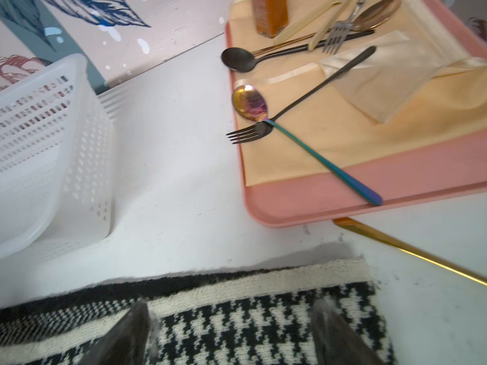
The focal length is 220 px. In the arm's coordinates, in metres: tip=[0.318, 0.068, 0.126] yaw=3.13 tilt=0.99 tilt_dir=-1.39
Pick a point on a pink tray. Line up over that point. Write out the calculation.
Pink tray: pixel (434, 171)
Going straight down, the gripper lands at: (263, 314)
Error right in the picture ≈ 0.166 m
Error up in the picture ≈ 0.110 m
Picture right, in the arm's axes = (cos(yaw), sin(yaw)) = (cos(3.13), sin(3.13)) = (-1.000, 0.012)
Picture up, in the arm's axes = (-sin(yaw), cos(yaw)) = (-0.012, -1.000)
Move = error right * picture right + error up * picture up = 0.166 * (-1.000, 0.012) + 0.110 * (-0.012, -1.000) = (-0.167, -0.108) m
Goal = tip + move = (0.318, 0.068) + (-0.167, -0.108) = (0.151, -0.040) m
Distance to move = sqrt((-0.167)^2 + (-0.108)^2) = 0.199 m
Already lined up (within 0.02 m)? 0.199 >= 0.02, so no
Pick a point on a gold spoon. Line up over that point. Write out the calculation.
Gold spoon: pixel (374, 16)
Going straight down, the gripper lands at: (263, 314)
Error right in the picture ≈ 0.176 m
Error up in the picture ≈ 0.331 m
Picture right, in the arm's axes = (cos(yaw), sin(yaw)) = (cos(3.13), sin(3.13)) = (-1.000, 0.012)
Picture up, in the arm's axes = (-sin(yaw), cos(yaw)) = (-0.012, -1.000)
Move = error right * picture right + error up * picture up = 0.176 * (-1.000, 0.012) + 0.331 * (-0.012, -1.000) = (-0.180, -0.329) m
Goal = tip + move = (0.318, 0.068) + (-0.180, -0.329) = (0.138, -0.261) m
Distance to move = sqrt((-0.180)^2 + (-0.329)^2) = 0.375 m
Already lined up (within 0.02 m)? 0.375 >= 0.02, so no
